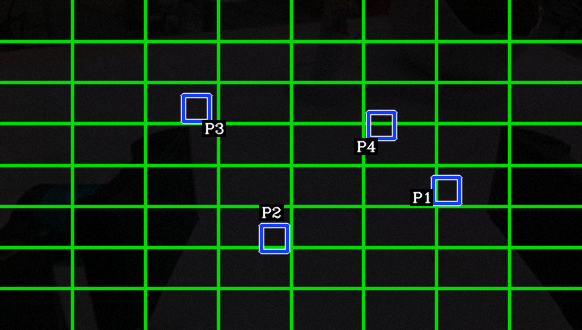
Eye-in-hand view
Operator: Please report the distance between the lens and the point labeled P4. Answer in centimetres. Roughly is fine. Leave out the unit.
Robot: 32
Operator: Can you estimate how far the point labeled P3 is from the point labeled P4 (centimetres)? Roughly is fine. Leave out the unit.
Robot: 14
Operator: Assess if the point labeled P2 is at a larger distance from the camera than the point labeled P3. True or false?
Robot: False.
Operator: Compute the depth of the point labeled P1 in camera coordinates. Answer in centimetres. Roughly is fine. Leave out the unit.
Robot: 27
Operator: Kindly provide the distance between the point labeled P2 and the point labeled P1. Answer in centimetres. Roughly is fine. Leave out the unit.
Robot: 12
